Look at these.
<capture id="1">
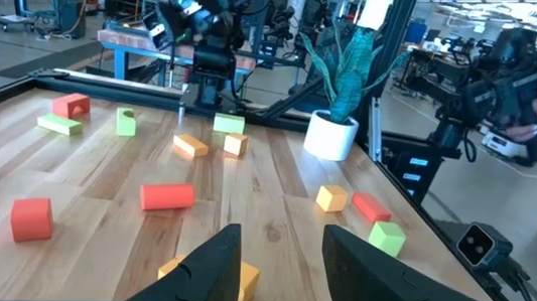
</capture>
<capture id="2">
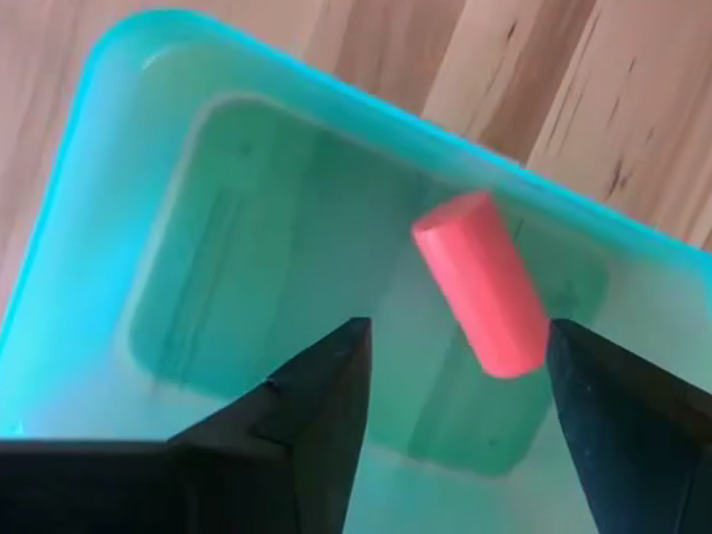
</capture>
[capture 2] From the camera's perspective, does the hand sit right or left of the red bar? left
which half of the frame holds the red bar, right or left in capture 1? left
